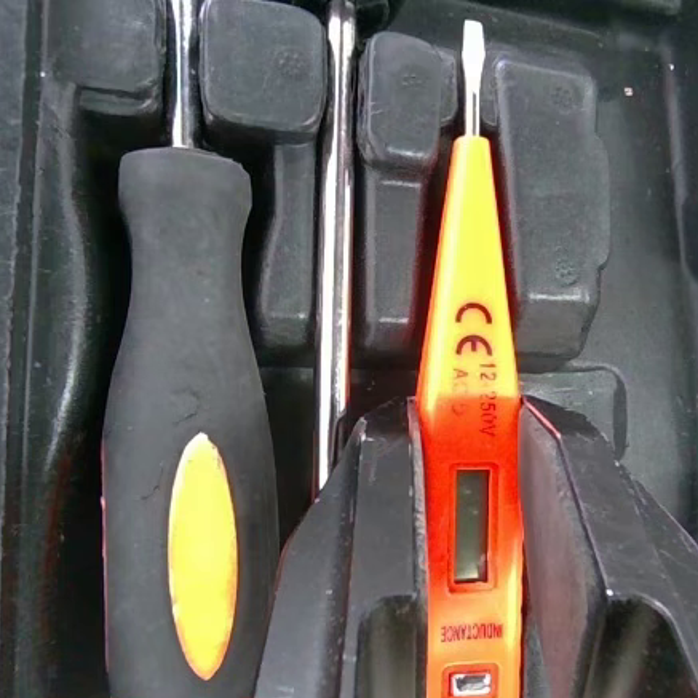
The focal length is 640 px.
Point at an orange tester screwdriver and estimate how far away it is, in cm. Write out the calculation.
Pixel: (467, 398)
Edge pixels: (419, 387), (518, 386)
Span in the image = sqrt((518 - 419)^2 + (387 - 386)^2) = 99 px
Physical span ≈ 1.5 cm
Distance from the camera = focal length * physical span / span in the image = 640 * 1.5 / 99 = 9.7 cm
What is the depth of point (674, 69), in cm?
12.9
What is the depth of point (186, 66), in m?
0.089
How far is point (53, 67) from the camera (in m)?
0.081
